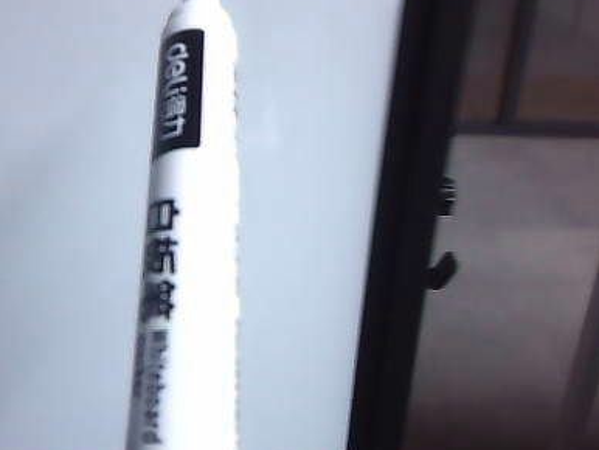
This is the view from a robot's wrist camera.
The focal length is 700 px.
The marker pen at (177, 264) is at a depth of 9.7 centimeters.
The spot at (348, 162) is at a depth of 43.2 centimeters.
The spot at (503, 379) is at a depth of 181.1 centimeters.
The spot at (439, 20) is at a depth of 38.4 centimeters.
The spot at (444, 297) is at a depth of 212.9 centimeters.
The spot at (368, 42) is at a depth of 40.2 centimeters.
